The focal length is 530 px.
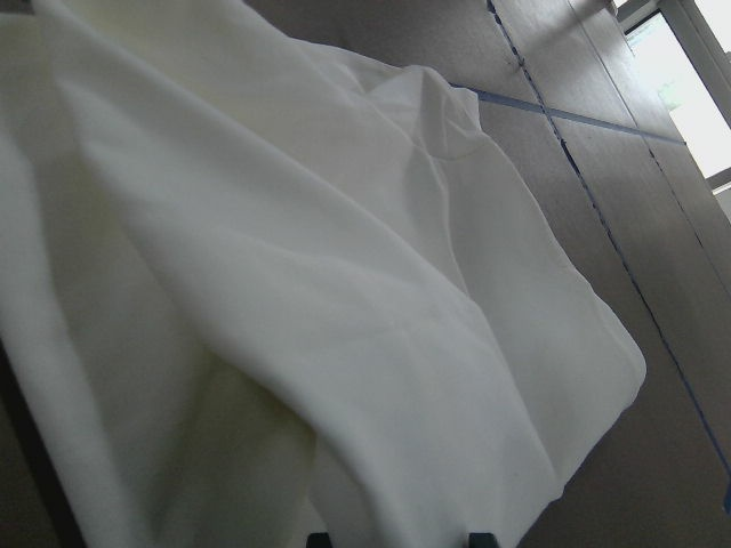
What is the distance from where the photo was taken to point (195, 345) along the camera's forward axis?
15.9cm

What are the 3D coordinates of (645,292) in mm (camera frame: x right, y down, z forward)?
(279, 16, 529)

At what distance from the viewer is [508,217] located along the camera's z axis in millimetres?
321

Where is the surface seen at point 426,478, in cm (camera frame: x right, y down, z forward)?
(1.9, 6.2, 16.3)

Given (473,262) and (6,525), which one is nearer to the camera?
(6,525)

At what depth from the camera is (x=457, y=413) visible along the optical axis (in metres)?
0.187

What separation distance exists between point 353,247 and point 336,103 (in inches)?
3.17

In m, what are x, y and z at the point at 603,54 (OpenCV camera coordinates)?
(0.413, -0.388, 0.921)

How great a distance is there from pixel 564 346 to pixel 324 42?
0.224 meters

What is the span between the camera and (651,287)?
0.553 meters

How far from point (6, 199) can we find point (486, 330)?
175 millimetres

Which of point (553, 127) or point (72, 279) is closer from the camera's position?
point (72, 279)

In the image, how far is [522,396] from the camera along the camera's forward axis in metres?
0.278

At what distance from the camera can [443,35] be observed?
0.445 m

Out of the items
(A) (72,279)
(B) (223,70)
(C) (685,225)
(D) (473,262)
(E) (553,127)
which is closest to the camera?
(A) (72,279)

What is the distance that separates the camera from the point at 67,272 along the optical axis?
0.492ft

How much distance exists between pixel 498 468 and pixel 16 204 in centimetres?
17.9

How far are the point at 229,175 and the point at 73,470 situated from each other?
0.332 feet

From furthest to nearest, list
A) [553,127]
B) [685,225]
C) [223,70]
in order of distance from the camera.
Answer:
1. [685,225]
2. [553,127]
3. [223,70]

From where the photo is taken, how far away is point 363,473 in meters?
0.145

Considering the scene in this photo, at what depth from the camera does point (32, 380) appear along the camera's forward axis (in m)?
0.133

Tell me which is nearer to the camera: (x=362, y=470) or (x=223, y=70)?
(x=362, y=470)

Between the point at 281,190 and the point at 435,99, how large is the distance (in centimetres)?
16.0
